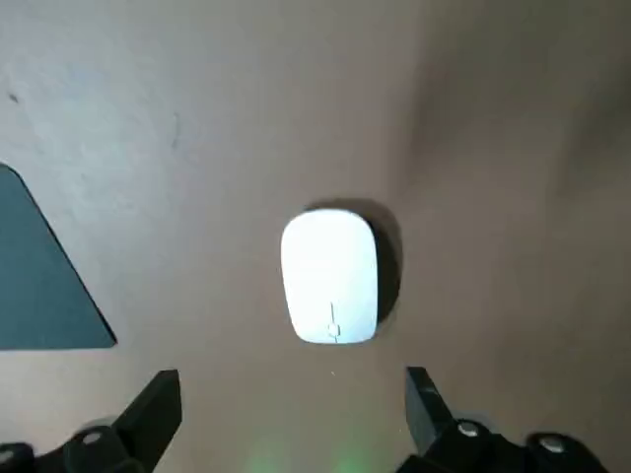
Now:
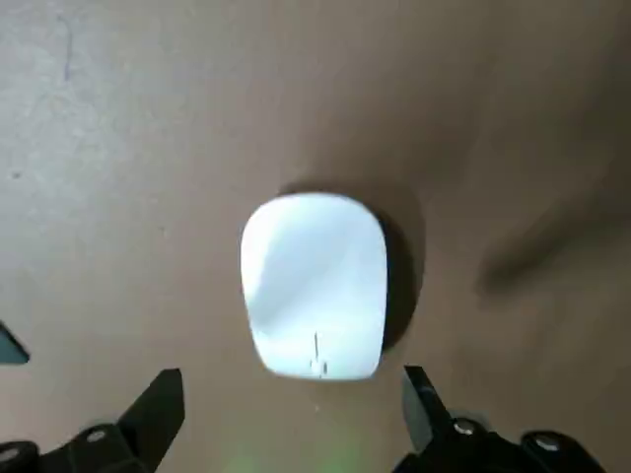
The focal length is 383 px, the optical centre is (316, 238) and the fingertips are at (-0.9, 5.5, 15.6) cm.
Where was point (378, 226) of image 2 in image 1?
[369, 231]
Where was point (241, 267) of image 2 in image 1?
[281, 262]
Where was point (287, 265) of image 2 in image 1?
[311, 258]
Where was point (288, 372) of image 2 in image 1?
[313, 339]
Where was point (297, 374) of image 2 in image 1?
[319, 340]
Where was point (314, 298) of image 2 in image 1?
[329, 280]
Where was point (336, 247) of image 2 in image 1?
[343, 245]
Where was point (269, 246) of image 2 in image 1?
[298, 248]
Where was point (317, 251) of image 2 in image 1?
[330, 248]
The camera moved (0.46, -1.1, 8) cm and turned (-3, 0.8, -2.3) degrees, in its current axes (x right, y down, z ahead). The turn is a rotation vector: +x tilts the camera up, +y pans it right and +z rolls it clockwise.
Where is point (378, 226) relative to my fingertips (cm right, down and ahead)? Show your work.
Same point in image 1: (369, 231)
Lens distortion: small
With the camera's turn undone = (369, 231) rotated by (3, -0.8, 2.3) degrees = (364, 213)
Parallax in x = 364 - 378 = -14 px
Pixels from centre = 364 - 316 = 48 px
Depth = (focal length × move right - pixels from centre × move ahead) / parallax = (383 × 0.46 - 48 × 8) / (-14) = (176.18 - 384) / (-14) = -207.82 / (-14) = 14.8 cm
Right of the camera = (x - centre x) × depth / focal length = (378 - 316) × 14.8 / 383 = 2.4 cm
Down from the camera = (y - centre y) × depth / focal length = (226 - 238) × 14.8 / 383 = -0.5 cm
Offset = (right, down, depth) - fingertips = (2.4, -0.5, 14.8) - (-0.9, 5.5, 15.6) = (3.3, -6.0, -0.8) cm
Would the fingertips close on that exact spot? no
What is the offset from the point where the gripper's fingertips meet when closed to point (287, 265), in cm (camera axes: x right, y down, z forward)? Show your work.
Same point in image 1: (311, 258)
Lens distortion: small
With the camera's turn undone = (311, 258) rotated by (3, -0.8, 2.3) degrees = (305, 238)
Parallax in y = 238 - 265 = -27 px
Pixels from centre = 238 - 238 = 0 px
Depth = (focal length × move down - pixels from centre × move ahead) / parallax = (383 × (-1.1) - 0 × 8) / (-27) = (-421.3 - 0) / (-27) = -421.3 / (-27) = 15.6 cm
Right of the camera = (x - centre x) × depth / focal length = (287 - 316) × 15.6 / 383 = -1.2 cm
Down from the camera = (y - centre y) × depth / focal length = (265 - 238) × 15.6 / 383 = 1.1 cm
Offset = (right, down, depth) - fingertips = (-1.2, 1.1, 15.6) - (-0.9, 5.5, 15.6) = (-0.3, -4.4, 0.0) cm
Would the fingertips close on that exact spot? no
